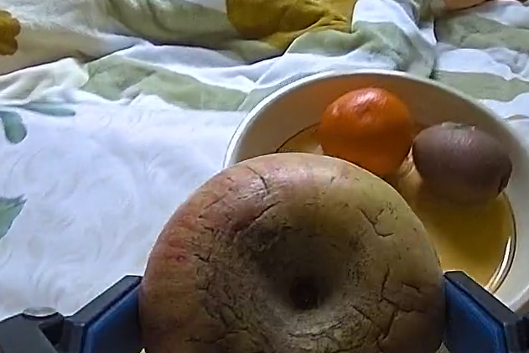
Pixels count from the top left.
Input: Is a small rightward camera yaw a good way to centre the kiwi?
Output: yes
Input: Which piece, left or right, would the orange located at (366, 127) land in if the picture were sliced top to bottom at a point between the orange located at (366, 127) and the kiwi?
Output: left
Input: Someone facing the camera is told to glance toward the orange located at (366, 127). With 12 o'clock straight ahead, should they glance nearer 3 o'clock or 9 o'clock?
Output: 9 o'clock
